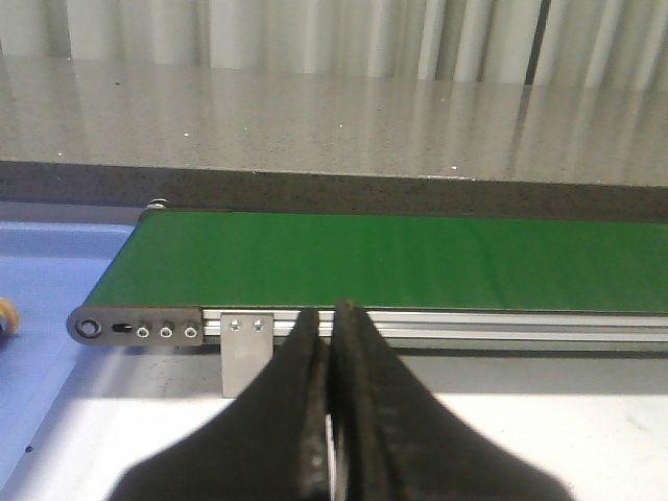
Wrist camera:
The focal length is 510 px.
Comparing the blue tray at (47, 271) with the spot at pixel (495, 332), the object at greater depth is the blue tray at (47, 271).
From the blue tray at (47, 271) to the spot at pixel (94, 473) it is 249 mm.
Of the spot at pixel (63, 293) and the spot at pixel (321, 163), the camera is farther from the spot at pixel (321, 163).
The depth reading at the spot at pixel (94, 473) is 295 mm.
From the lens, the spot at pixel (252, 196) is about 509 mm away.
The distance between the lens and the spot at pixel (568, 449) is 329 mm.
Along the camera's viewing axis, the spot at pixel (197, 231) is 423 mm out.
